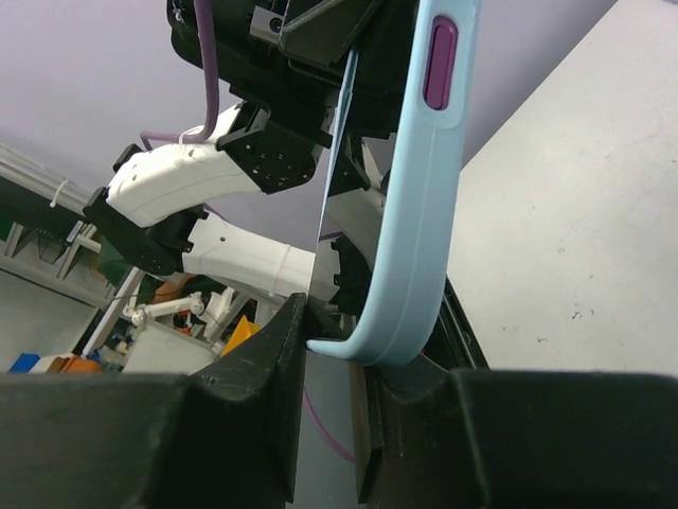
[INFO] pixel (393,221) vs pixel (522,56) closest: pixel (393,221)
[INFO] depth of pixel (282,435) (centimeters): 8
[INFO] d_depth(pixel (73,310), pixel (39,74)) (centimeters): 229
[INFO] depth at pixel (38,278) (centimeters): 278
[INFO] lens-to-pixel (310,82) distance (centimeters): 26
